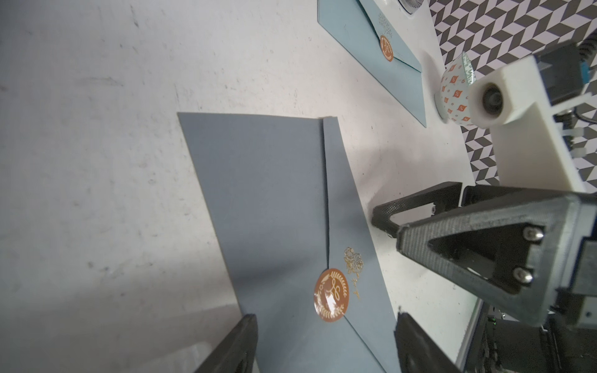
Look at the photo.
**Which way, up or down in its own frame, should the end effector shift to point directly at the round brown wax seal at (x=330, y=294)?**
Down.

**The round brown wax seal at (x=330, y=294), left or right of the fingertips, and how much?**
9 millimeters right.

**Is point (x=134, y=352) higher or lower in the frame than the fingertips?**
Lower.

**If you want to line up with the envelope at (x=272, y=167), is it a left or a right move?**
Left.

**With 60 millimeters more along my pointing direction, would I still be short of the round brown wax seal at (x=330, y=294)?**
No.

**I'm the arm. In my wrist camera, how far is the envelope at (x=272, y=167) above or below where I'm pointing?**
48 millimeters up.

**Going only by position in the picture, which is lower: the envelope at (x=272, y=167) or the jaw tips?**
The jaw tips.

